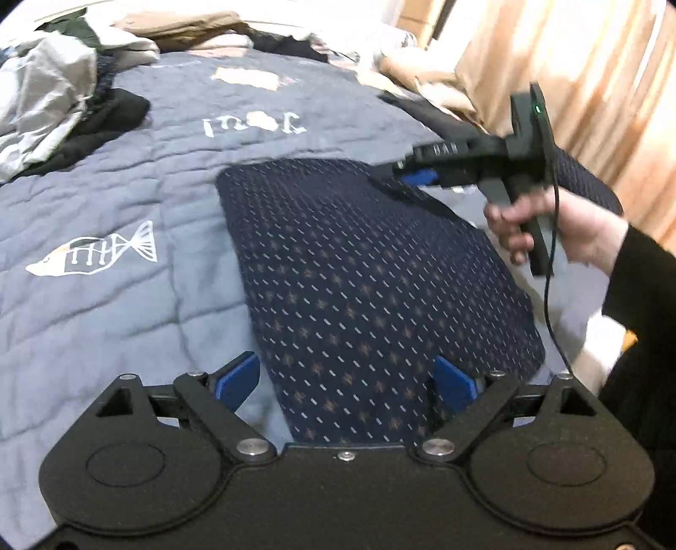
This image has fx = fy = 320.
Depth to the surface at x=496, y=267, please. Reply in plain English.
The camera's distance to the surface at x=496, y=267 comes out to 24.0 cm.
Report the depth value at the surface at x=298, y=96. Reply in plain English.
Along the camera's viewing axis, the surface at x=298, y=96 is 65.1 cm out.
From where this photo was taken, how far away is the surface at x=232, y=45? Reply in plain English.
The surface at x=232, y=45 is at a depth of 102.8 cm.
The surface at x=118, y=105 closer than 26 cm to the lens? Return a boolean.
False
